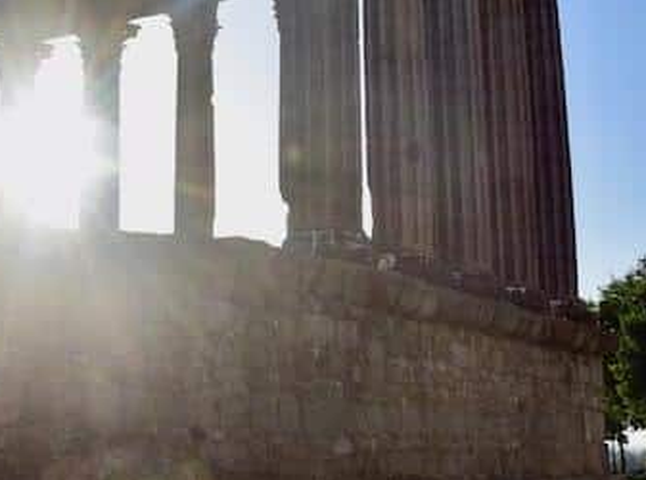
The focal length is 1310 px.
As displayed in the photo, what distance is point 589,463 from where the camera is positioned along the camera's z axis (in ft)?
60.6

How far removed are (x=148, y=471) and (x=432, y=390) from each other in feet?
15.8

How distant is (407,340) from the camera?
12808 mm

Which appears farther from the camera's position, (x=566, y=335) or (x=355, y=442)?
(x=566, y=335)

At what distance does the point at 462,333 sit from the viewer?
46.6ft

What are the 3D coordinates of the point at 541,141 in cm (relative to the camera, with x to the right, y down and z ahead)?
(364, -165, 2189)

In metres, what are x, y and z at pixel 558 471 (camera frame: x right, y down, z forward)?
(3.02, 2.94, 17.20)

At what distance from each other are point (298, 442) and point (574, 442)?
8.07 m

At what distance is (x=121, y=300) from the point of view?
353 inches

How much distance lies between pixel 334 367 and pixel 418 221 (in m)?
4.74

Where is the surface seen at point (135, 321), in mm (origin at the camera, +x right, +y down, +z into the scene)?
(-1298, 559, 9065)

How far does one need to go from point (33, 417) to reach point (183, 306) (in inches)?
67.1

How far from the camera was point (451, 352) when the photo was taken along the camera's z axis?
13871 mm

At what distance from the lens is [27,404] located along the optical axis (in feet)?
26.6

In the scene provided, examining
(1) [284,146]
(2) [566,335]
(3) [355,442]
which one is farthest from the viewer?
(2) [566,335]

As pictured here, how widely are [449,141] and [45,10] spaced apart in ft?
23.0

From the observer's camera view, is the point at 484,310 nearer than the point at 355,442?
No

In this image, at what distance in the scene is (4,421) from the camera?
26.0ft

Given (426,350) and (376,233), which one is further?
(376,233)

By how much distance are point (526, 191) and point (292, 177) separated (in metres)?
6.92

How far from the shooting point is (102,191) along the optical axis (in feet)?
60.8

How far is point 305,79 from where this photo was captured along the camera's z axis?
561 inches

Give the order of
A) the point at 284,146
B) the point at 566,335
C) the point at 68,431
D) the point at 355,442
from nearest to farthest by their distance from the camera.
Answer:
the point at 68,431
the point at 355,442
the point at 284,146
the point at 566,335
